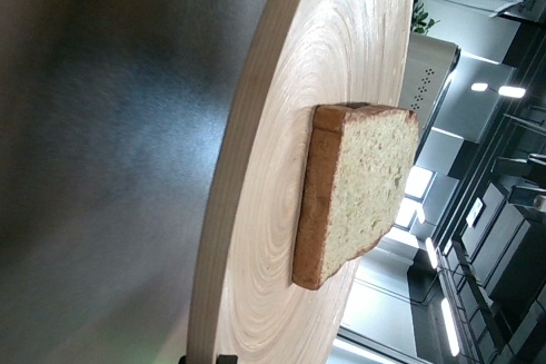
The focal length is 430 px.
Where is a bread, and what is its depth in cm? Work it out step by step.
Position in the image: (360, 151)
Endpoints: (346, 260), (369, 106)
Span in the image = √((369 − 346)² + (260 − 106)²) = 156 px
Physical span ≈ 7.7 cm
Depth = focal length × physical span ÷ span in the image = 430 × 7.7 ÷ 156 = 21.2 cm
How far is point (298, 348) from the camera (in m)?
0.25
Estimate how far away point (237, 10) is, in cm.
22.2
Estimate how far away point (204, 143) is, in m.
0.25
